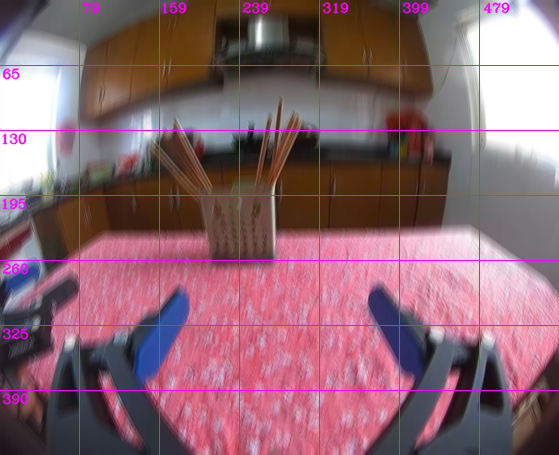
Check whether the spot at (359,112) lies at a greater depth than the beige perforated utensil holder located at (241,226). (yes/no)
Yes

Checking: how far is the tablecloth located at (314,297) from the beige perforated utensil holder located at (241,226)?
17.5 centimetres

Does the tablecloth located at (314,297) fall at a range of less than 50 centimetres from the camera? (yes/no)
Yes

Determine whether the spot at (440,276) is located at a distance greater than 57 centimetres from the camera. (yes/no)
No

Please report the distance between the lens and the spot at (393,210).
157.6 centimetres

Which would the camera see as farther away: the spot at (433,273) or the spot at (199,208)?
The spot at (199,208)

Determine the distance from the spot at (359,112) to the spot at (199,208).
173.3 centimetres

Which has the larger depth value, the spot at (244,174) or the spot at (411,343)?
The spot at (244,174)

